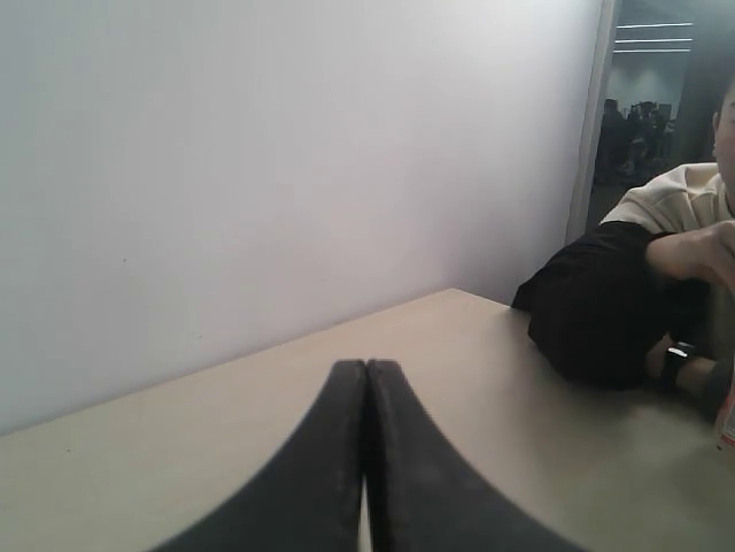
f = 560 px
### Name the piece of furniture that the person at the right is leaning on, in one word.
Table

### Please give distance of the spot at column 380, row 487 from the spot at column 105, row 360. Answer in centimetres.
65 cm

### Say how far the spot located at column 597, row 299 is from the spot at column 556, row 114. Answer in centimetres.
65 cm

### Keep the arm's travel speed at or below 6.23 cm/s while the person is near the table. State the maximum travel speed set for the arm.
The maximum travel speed is 6.23 cm/s.

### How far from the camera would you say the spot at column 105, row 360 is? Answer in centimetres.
66 cm

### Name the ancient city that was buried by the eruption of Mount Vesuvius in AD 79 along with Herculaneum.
Pompeii

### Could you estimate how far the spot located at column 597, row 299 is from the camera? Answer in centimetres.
64 cm

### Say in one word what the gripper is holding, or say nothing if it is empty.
Nothing

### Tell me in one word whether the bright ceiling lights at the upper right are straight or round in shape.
Straight

